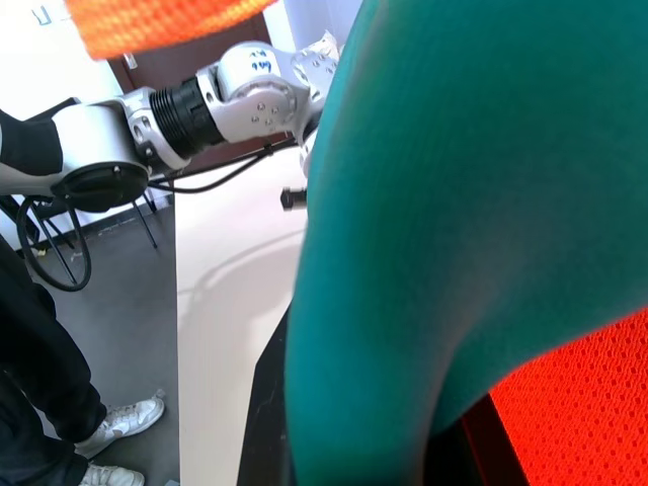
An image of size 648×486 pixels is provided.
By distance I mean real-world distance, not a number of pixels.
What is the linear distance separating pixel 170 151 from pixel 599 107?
1.022ft

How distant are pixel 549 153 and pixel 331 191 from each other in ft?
0.096

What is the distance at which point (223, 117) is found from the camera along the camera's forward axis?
0.303 meters

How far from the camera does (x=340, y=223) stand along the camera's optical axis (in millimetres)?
53

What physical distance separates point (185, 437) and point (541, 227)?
0.324 meters

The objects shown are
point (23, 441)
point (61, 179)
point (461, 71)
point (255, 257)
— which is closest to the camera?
point (461, 71)

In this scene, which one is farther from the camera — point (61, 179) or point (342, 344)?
point (61, 179)

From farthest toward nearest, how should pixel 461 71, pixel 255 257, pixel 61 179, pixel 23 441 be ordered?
pixel 23 441
pixel 255 257
pixel 61 179
pixel 461 71

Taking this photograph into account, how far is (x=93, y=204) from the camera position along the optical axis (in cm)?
31.1

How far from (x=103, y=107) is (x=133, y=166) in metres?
0.048

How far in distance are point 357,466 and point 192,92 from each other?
30.2 cm

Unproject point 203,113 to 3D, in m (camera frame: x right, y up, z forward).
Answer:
(-0.088, 0.098, 0.303)

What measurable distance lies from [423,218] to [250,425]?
0.136 feet

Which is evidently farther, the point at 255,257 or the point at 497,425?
the point at 255,257

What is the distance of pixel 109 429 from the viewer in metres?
0.942

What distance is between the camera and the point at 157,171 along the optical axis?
33.1 cm

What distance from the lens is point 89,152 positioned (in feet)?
0.955

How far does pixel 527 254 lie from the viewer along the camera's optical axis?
0.059m

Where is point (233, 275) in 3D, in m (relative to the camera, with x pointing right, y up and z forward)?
(-0.099, -0.039, 0.464)

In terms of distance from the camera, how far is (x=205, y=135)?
313 mm

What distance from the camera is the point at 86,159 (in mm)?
290

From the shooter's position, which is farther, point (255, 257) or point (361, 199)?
point (255, 257)

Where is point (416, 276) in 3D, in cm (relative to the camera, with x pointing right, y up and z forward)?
(1.3, -0.5, 5.3)
